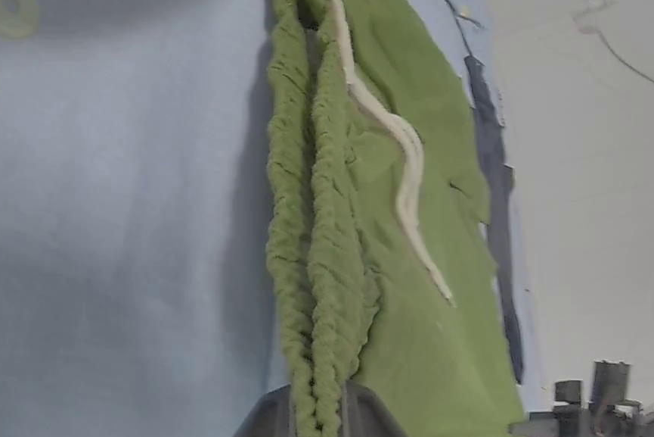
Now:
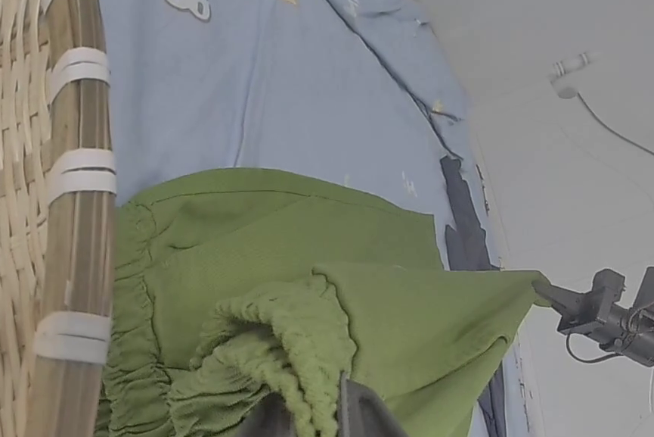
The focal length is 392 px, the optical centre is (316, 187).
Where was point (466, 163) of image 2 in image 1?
[488, 72]
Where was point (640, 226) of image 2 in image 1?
[649, 152]
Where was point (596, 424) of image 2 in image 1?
[597, 334]
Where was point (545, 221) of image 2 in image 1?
[558, 142]
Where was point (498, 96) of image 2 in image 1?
[521, 28]
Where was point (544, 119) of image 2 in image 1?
[564, 50]
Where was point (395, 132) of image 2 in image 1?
[427, 5]
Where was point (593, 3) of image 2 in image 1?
out of view
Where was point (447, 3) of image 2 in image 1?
out of view
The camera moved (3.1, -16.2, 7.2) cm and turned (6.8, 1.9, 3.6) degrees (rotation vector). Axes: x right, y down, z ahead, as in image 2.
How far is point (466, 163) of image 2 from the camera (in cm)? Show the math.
Same point in image 1: (488, 72)
Lens distortion: too large to triangulate
Depth ~ 97.0 cm
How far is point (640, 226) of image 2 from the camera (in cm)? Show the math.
Same point in image 1: (649, 152)
Lens distortion: too large to triangulate
Depth ~ 92.1 cm
